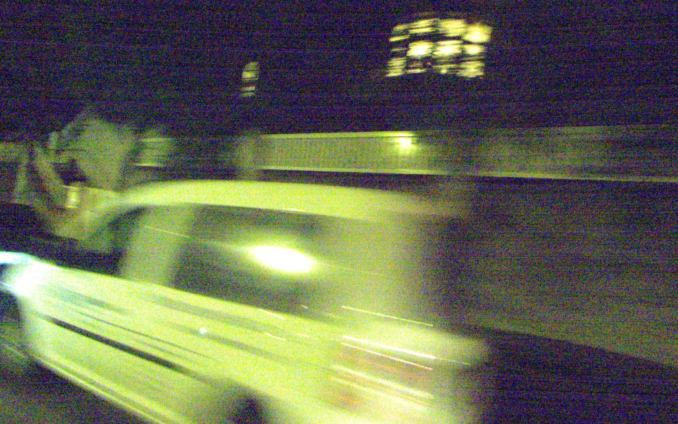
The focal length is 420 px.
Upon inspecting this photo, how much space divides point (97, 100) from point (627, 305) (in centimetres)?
1043

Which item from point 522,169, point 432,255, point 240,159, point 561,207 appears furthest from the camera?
point 240,159

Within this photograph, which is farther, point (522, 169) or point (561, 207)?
point (522, 169)

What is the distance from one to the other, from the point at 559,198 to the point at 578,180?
34cm

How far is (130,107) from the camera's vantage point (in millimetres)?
8917

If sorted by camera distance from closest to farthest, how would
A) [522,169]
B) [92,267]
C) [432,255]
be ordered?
[432,255], [92,267], [522,169]

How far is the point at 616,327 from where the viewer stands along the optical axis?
15.2ft

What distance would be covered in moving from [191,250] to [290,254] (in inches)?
29.3

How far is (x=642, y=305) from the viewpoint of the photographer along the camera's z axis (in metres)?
4.52

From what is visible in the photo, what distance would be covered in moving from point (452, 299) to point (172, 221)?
1822 millimetres

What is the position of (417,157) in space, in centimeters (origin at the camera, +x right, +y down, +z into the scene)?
(118, -78, 631)

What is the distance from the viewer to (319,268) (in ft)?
6.78

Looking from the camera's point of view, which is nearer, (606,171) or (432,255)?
(432,255)

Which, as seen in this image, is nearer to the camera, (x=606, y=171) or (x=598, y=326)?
(x=606, y=171)

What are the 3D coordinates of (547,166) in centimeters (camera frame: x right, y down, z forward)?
(266, -55, 534)

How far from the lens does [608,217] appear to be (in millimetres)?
4824

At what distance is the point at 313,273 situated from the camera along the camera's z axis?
6.75 feet

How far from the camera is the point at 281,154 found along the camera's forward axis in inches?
303

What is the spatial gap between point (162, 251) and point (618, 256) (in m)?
4.70

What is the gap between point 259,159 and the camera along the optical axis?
7837 mm

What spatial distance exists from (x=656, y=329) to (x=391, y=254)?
4.13m

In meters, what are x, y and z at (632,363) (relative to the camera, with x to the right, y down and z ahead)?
(3.22, 1.60, 4.48)

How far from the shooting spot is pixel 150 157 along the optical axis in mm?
9351
